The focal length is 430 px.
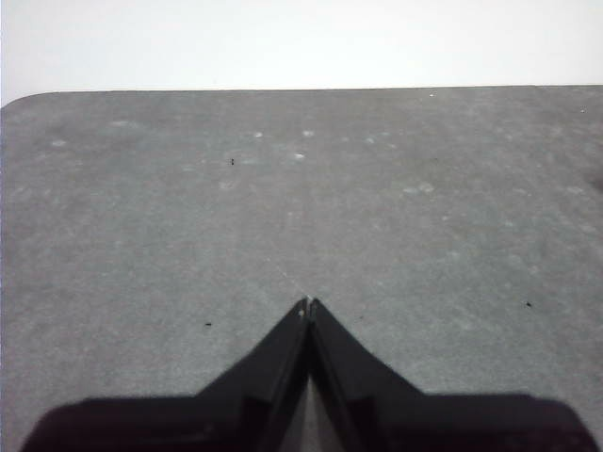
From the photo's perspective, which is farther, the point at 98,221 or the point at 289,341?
the point at 98,221

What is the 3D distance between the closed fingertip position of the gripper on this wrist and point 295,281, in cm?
18.7

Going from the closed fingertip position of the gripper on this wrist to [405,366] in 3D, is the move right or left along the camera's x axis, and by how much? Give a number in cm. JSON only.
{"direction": "right", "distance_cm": 5.8}

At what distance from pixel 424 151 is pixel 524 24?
356 mm

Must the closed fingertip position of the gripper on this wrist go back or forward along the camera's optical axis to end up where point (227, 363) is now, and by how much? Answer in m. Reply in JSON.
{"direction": "forward", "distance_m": 0.124}

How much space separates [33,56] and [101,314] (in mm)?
557

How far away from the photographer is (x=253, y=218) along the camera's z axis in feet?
1.28

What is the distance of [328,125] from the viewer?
23.16 inches

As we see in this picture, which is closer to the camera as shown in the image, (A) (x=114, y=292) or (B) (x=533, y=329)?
(B) (x=533, y=329)

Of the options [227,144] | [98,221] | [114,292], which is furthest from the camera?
[227,144]

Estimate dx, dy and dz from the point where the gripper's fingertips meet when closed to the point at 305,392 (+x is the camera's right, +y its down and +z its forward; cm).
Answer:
(-0.1, 2.7, 0.7)

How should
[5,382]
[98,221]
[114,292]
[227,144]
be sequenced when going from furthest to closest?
[227,144] → [98,221] → [114,292] → [5,382]

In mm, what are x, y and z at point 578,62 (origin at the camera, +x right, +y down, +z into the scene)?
(464, -284, 739)

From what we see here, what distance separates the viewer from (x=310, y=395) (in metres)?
0.24

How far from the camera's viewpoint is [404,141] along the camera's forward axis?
0.55m

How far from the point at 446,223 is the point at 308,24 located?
1.418ft

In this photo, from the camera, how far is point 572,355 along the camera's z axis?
0.27 metres

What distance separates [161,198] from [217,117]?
0.23 metres

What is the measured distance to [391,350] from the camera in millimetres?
266

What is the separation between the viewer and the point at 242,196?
0.42 meters

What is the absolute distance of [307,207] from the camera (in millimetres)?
407

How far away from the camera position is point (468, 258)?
0.34m

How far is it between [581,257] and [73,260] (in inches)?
15.91

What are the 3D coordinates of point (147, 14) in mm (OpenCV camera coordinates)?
(-237, -313, 633)

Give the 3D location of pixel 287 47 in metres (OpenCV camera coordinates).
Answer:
(-0.033, -0.284, 0.679)

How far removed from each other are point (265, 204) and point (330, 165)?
4.40 inches
